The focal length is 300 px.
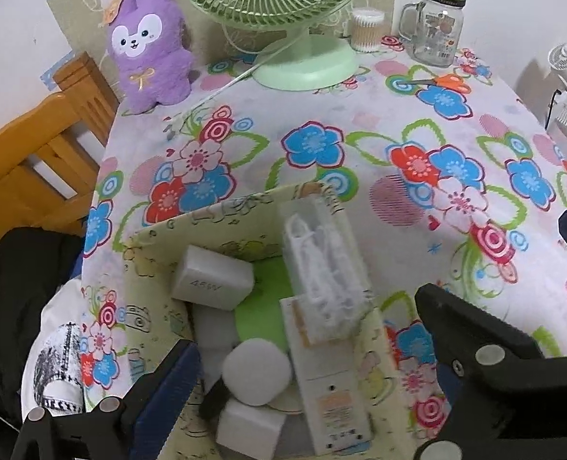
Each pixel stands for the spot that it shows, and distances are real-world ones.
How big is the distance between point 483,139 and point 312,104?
0.243m

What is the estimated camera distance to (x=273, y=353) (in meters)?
0.197

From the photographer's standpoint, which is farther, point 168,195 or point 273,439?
point 168,195

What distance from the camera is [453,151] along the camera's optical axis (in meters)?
0.319

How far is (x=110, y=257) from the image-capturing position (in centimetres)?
32.1

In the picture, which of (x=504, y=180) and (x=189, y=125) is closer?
(x=504, y=180)

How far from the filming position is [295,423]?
0.664ft

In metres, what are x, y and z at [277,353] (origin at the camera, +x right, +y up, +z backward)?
(-0.006, -0.087, -0.196)

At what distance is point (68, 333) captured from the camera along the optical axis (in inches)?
16.69

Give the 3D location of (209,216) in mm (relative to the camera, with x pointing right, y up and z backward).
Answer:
(-52, 10, -204)

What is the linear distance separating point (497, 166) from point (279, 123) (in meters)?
0.291

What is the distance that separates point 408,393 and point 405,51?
54.5 centimetres

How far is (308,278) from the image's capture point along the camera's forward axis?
176 mm

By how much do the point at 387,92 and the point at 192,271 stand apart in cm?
36.4

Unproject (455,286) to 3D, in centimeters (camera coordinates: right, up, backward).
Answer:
(16.2, -5.2, -24.3)

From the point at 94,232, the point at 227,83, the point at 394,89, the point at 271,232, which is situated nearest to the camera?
the point at 271,232

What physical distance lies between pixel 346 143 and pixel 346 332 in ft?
0.804

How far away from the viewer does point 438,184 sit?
0.983 ft

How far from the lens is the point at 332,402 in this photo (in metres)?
0.180

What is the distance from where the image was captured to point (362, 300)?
15.8cm

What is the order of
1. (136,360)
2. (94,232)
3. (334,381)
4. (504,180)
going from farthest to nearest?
1. (94,232)
2. (504,180)
3. (334,381)
4. (136,360)

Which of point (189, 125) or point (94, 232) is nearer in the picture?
point (94, 232)

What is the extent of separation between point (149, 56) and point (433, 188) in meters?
0.439
